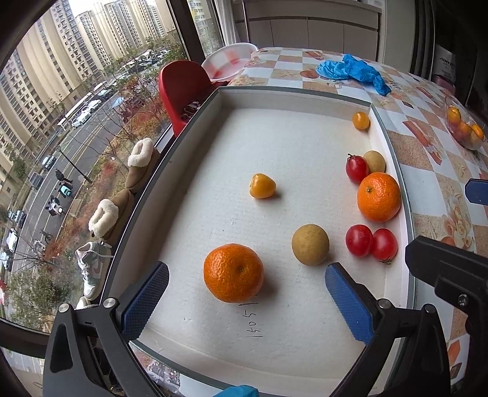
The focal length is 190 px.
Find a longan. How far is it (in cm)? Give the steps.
Position in the image: (310, 244)
Endpoints: (310, 223), (310, 266)
Size in the image = 266 - 223 = 43 px
Physical size ≈ 2.7 cm
Depth = focal length * physical size / size in the image = 190 * 2.7 / 43 = 11.9 cm
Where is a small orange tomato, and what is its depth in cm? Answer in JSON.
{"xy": [360, 121], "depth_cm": 18.0}
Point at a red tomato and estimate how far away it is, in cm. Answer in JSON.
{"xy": [356, 167], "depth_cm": 14.0}
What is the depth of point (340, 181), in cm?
15.6
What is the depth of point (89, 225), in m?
0.530
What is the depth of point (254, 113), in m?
0.226
